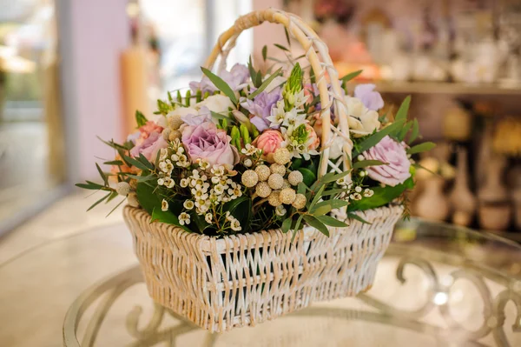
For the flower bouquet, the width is 33.7 cm.
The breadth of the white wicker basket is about 31.0 cm.
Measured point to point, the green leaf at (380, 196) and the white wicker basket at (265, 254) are 17.2 cm apart.
